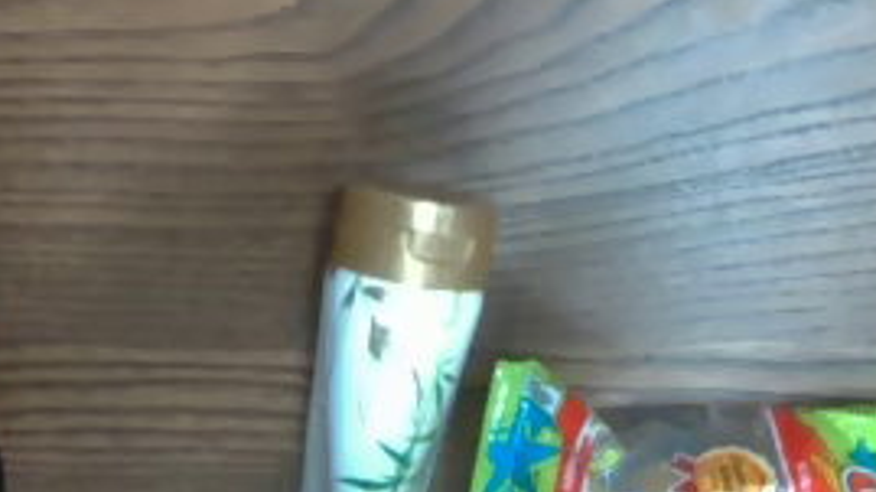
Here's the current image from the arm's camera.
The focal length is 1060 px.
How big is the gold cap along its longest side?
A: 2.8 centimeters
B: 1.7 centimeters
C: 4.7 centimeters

C

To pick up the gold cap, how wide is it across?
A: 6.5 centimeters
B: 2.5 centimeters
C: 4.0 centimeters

B

